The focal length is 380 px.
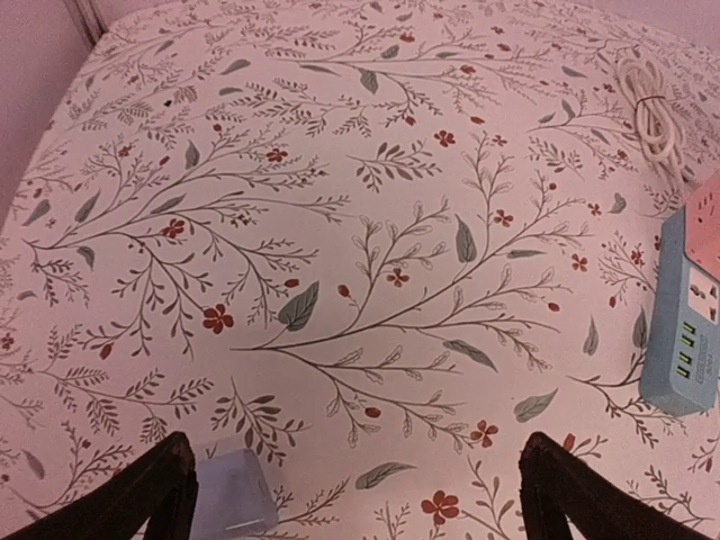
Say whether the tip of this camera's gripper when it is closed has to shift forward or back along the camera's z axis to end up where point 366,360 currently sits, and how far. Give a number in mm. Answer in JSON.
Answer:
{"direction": "forward", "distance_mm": 112}

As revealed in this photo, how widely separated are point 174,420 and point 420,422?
135mm

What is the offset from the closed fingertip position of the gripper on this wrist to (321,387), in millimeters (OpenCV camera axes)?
(-19, 14, 106)

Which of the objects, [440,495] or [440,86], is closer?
[440,495]

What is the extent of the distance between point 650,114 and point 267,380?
454mm

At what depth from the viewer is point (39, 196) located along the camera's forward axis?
0.257m

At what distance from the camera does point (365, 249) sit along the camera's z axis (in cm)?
23.6

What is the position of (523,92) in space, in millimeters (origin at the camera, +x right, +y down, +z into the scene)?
(156, -160, 311)

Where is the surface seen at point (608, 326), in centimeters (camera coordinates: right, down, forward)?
(16.5, 4.1, 21.3)

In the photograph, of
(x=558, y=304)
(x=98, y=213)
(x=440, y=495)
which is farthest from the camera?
(x=98, y=213)

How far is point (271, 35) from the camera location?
347mm

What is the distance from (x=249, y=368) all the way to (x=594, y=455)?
208mm

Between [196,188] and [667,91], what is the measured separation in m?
0.545

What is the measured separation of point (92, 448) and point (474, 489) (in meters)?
0.221

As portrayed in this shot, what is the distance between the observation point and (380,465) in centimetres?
18.0

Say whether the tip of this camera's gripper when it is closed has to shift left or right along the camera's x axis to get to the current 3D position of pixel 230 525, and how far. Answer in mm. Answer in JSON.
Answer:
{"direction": "left", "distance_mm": 58}

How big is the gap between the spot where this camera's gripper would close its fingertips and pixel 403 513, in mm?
109

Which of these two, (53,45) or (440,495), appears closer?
(440,495)

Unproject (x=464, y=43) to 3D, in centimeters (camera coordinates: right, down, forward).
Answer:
(11.2, -23.0, 34.5)

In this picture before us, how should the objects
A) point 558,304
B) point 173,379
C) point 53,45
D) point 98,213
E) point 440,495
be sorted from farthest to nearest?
1. point 53,45
2. point 98,213
3. point 558,304
4. point 173,379
5. point 440,495

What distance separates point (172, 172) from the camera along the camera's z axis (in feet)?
0.863

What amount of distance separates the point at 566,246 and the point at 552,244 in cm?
1.1

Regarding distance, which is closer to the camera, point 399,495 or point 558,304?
point 399,495

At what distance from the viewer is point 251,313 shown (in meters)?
0.216

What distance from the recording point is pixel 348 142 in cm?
27.6

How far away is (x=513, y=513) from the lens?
16.6cm

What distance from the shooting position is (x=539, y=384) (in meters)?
0.198
